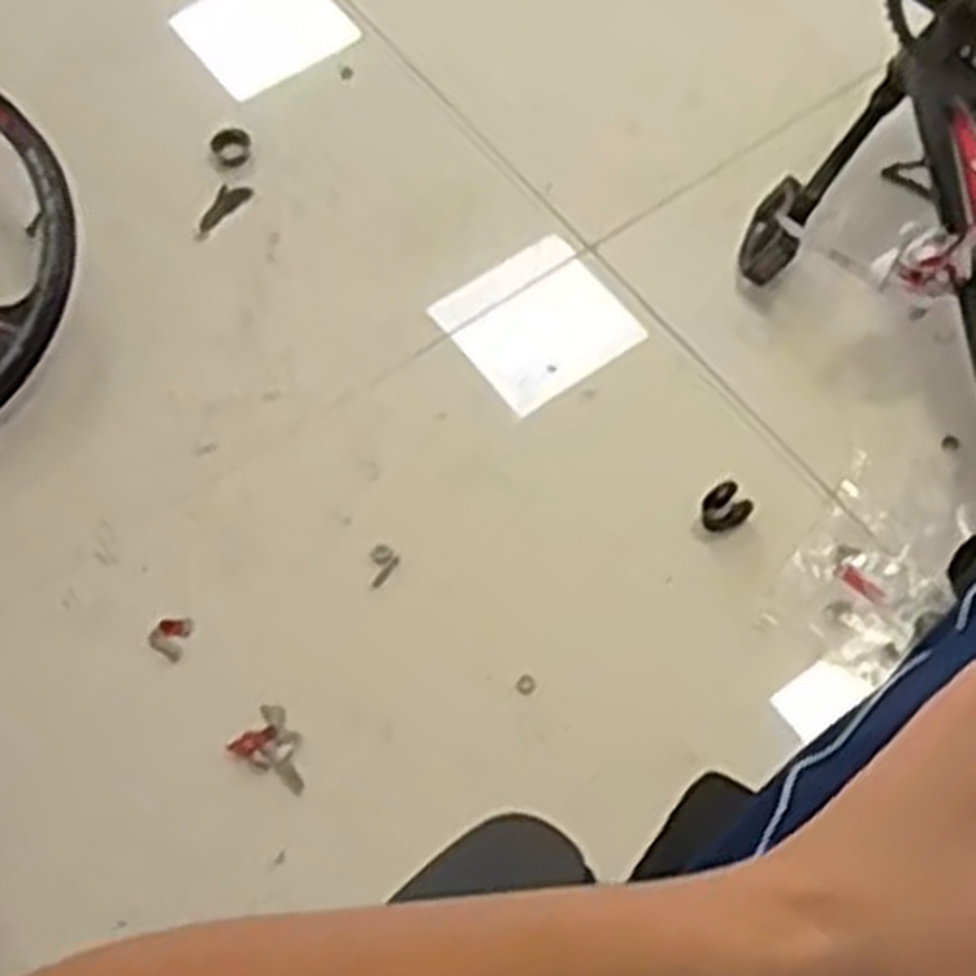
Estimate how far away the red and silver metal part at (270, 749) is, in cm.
115.2
